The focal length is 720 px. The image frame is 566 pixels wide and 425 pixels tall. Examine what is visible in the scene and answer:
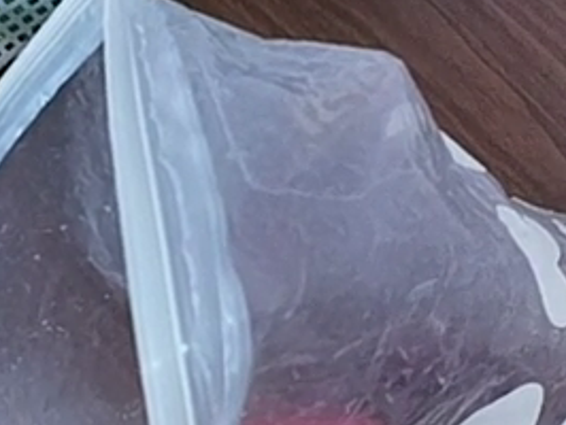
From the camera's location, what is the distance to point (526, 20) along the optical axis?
0.38m

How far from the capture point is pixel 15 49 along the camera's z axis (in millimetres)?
436

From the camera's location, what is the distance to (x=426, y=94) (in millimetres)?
370

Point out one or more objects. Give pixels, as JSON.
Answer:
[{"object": "zipper", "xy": [175, 245]}]

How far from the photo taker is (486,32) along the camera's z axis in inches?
14.93
